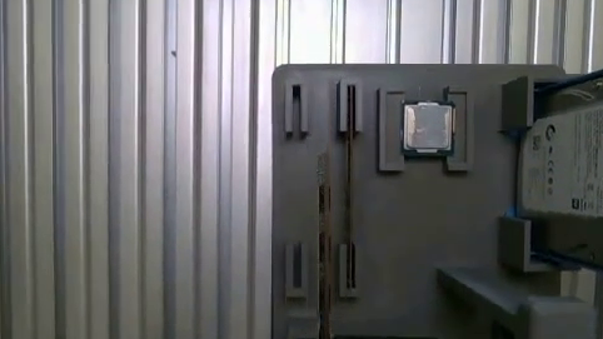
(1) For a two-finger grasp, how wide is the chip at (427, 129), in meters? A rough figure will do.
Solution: about 0.03 m
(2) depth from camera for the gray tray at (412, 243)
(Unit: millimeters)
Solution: about 348 mm
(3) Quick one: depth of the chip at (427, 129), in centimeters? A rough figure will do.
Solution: about 33 cm
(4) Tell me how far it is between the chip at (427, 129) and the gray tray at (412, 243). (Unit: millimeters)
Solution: about 79 mm
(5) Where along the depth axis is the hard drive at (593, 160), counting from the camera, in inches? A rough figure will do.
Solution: about 10 in
